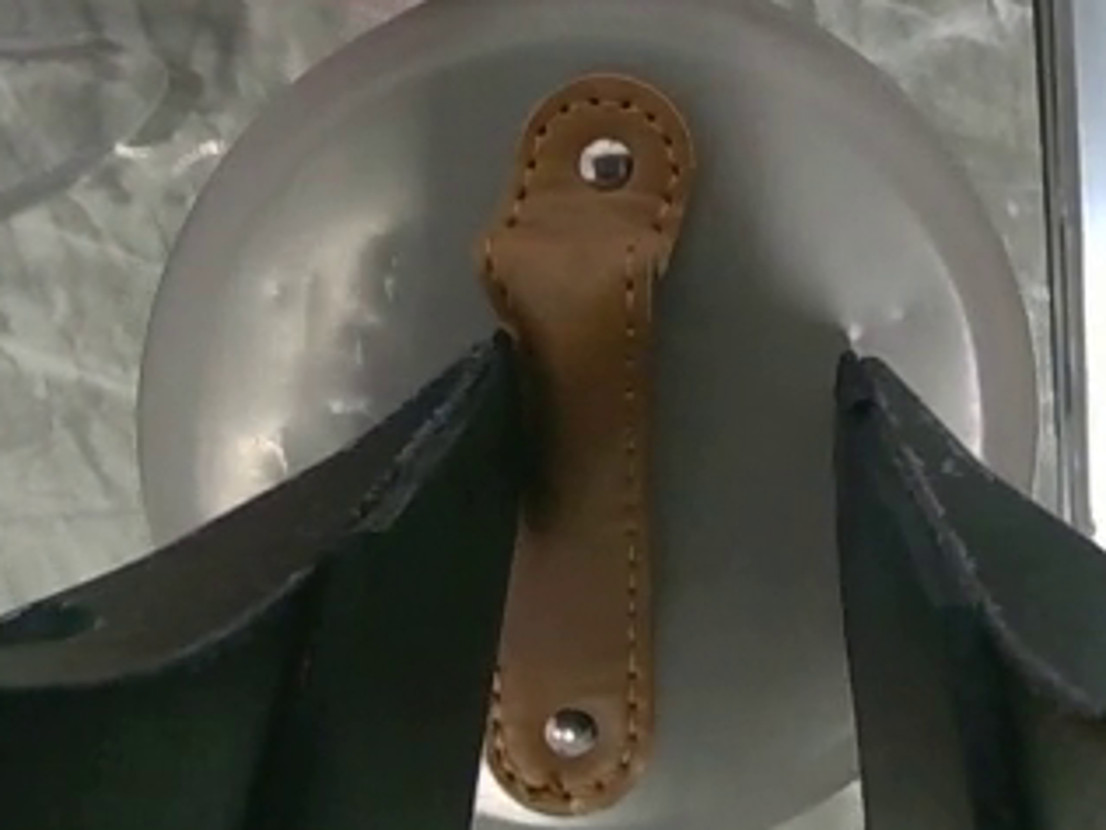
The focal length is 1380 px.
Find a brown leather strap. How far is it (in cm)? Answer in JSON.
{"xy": [579, 246], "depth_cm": 14.2}
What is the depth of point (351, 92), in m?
0.153
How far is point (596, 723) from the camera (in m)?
0.147
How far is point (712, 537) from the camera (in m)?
0.151
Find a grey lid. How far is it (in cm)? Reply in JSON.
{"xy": [323, 295], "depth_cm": 15.2}
